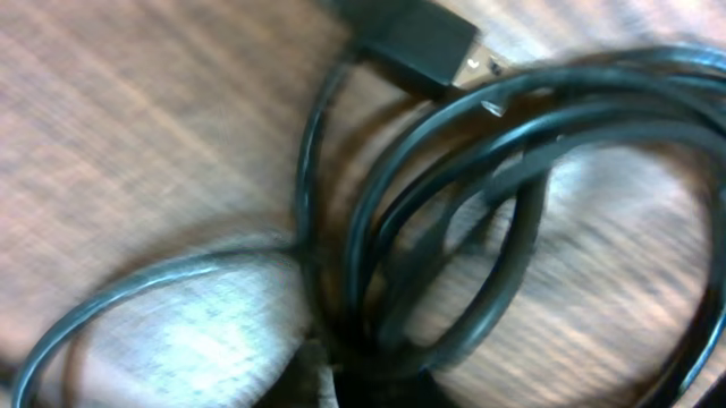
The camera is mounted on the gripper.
**dist the spot at pixel column 144, row 204 to the spot at pixel column 698, row 57? Use cm.**
The spot at pixel column 144, row 204 and the spot at pixel column 698, row 57 are 13.9 centimeters apart.

**Measure the straight-line distance from the spot at pixel column 295, row 229 to the spot at pixel column 566, row 264. Use cm.**
The spot at pixel column 295, row 229 and the spot at pixel column 566, row 264 sit about 7.2 centimeters from each other.

**Guess how far the spot at pixel column 407, row 110 is from the lens. Use cm.**
The depth at the spot at pixel column 407, row 110 is 8.9 centimeters.

